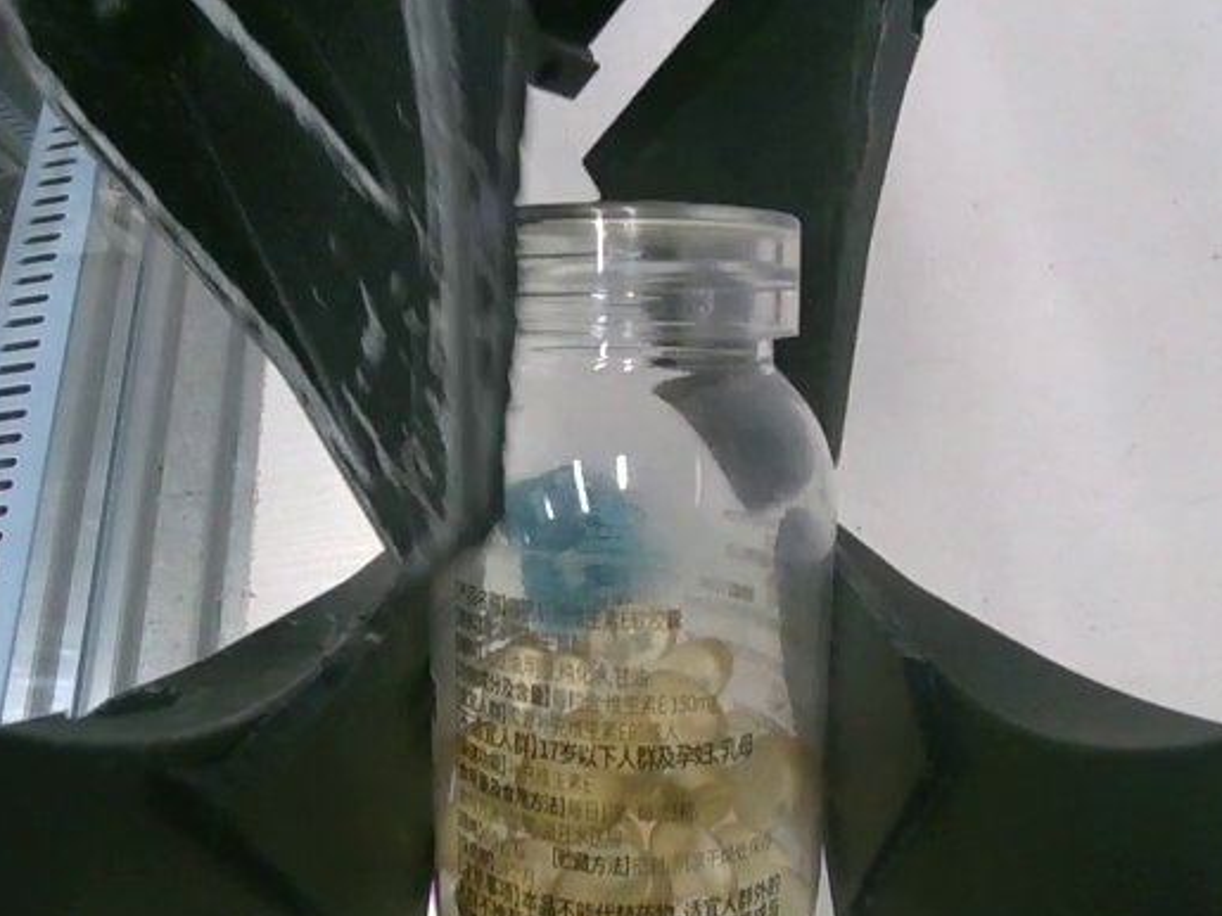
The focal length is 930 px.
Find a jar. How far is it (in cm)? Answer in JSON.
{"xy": [629, 639], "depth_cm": 9.3}
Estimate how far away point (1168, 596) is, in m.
0.324
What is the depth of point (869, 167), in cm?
14.0
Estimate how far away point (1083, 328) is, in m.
0.368
